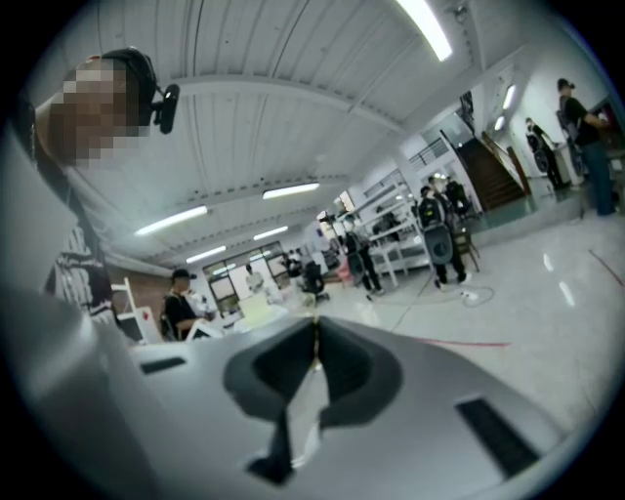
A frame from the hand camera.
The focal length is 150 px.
Question: Is the spot at (210,141) set back farther from the camera than the spot at (191,242)? (Y/N)
Answer: N

Question: Can you estimate how far the spot at (409,277) is from the spot at (191,242)?
Answer: About 5.38 metres

Question: Is the spot at (409,277) less than 5.1 metres from the camera? (Y/N)
Answer: Y

Question: Tell me how far into the scene the spot at (376,305) sits, measured from the camera.
Answer: About 2.22 metres

Question: Which is farther out, the spot at (361,244) or the spot at (338,169)?
Answer: The spot at (338,169)

Question: How long would a straight line from the spot at (338,169) to the spot at (210,141) be?
Answer: About 2.78 metres

Question: I'd like the distance from the camera to the spot at (269,179).
Answer: About 2.57 metres

